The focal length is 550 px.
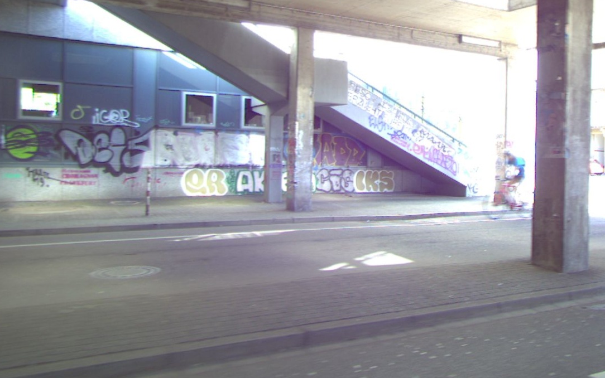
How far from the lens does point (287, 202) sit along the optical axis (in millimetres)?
13963

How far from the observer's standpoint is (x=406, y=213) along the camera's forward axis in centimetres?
1396

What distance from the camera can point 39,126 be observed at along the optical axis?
14.8m

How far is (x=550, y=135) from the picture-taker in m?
6.35

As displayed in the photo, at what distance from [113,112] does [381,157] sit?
8.68m

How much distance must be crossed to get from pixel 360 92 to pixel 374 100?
0.49 m

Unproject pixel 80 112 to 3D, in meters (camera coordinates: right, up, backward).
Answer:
(-5.84, 1.97, -15.23)

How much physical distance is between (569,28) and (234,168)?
39.6ft

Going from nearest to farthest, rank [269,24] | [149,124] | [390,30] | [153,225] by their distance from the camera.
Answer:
[153,225]
[390,30]
[149,124]
[269,24]

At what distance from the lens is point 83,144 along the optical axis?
15.2 m

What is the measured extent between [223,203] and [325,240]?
549 cm

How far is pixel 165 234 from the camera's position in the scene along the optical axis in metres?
9.73

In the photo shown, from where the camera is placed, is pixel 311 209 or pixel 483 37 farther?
pixel 483 37

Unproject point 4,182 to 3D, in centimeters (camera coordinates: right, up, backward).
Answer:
(-734, 20, -1459)

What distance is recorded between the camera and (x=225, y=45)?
13.4 meters

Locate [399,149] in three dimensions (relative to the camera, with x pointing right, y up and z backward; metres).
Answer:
(3.22, 1.25, -17.77)

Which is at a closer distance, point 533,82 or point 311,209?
point 533,82

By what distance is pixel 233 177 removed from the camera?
16878 mm

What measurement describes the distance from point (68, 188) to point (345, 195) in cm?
744

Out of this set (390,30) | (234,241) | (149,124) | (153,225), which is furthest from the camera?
(149,124)

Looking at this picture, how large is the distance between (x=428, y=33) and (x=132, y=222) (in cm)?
926

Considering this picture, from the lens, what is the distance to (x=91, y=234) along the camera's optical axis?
9629mm

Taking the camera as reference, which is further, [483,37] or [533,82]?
[483,37]
